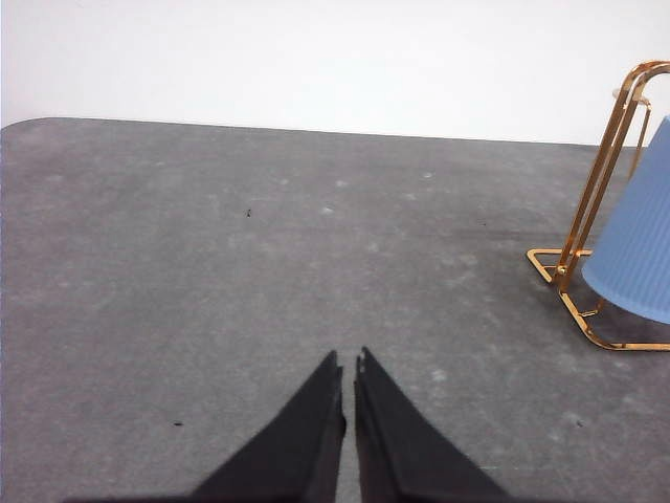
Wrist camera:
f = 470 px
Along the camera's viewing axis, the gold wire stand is 15.0in out.
